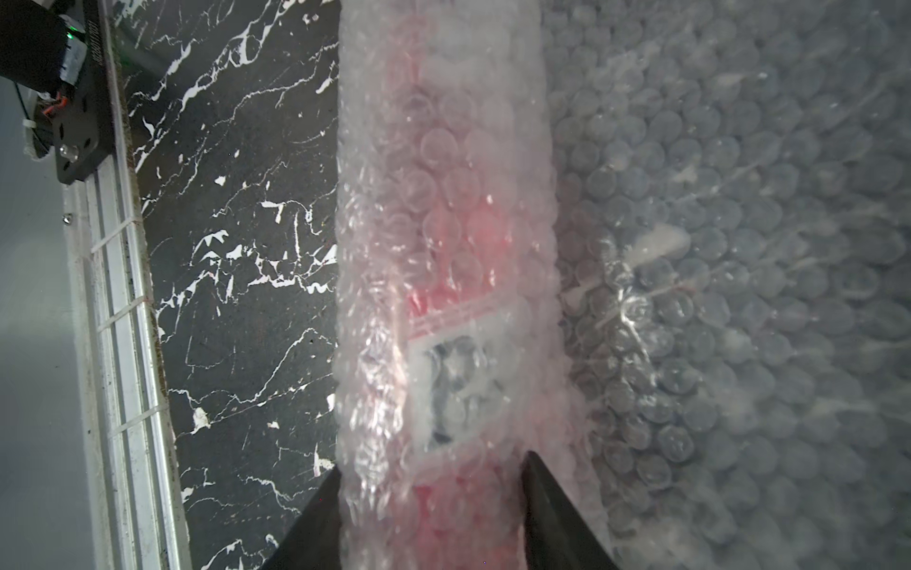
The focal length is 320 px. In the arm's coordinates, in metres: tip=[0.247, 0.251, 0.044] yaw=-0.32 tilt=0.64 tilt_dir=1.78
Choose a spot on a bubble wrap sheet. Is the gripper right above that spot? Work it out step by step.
Bubble wrap sheet: pixel (732, 111)
Where the gripper would land: (445, 470)
Offset right in the picture ≈ 0.087 m
Offset up in the picture ≈ 0.107 m
Picture right, in the arm's axes = (cos(yaw), sin(yaw)) = (cos(-0.32), sin(-0.32)) = (0.949, -0.315)
Picture up, in the arm's axes = (-sin(yaw), cos(yaw)) = (0.315, 0.949)
Move = offset right × picture right + offset up × picture up = 0.087 × (0.949, -0.315) + 0.107 × (0.315, 0.949) = (0.116, 0.074) m
Target = tip + move = (0.247, 0.251) + (0.116, 0.074) = (0.363, 0.325) m
Length of the move = √(0.116² + 0.074²) = 0.138 m
Lined up (within 0.02 m)? 0.138 ≥ 0.02, so no
